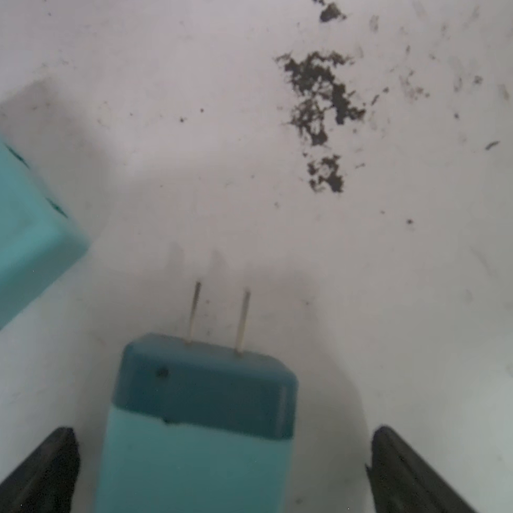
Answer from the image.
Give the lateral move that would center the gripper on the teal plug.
Left: 0.005 metres.

